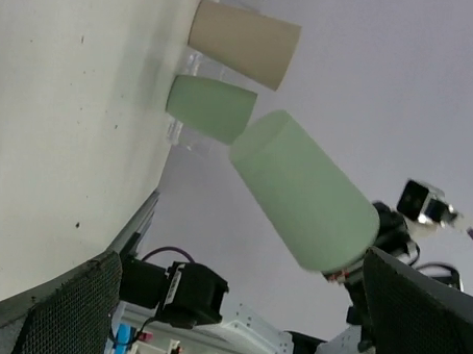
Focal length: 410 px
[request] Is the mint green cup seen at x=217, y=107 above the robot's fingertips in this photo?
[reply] yes
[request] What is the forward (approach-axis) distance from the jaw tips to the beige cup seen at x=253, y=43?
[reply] ~387 mm
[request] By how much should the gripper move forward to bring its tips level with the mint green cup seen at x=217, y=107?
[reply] ~341 mm
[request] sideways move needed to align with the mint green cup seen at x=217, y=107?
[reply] left by 29 mm
